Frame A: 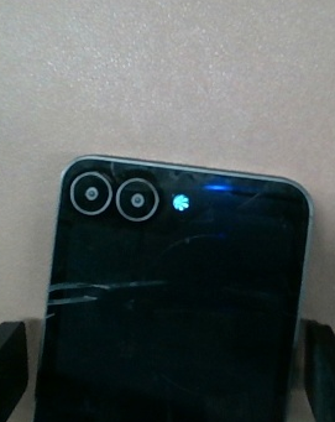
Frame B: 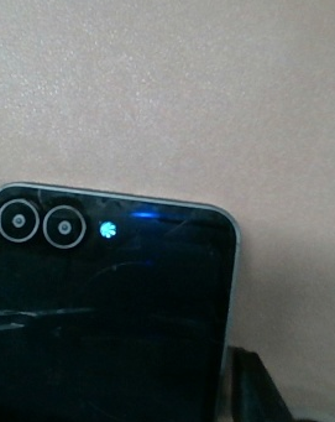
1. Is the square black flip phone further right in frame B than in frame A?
no
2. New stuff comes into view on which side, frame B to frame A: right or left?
left
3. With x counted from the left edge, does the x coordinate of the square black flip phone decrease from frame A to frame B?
yes
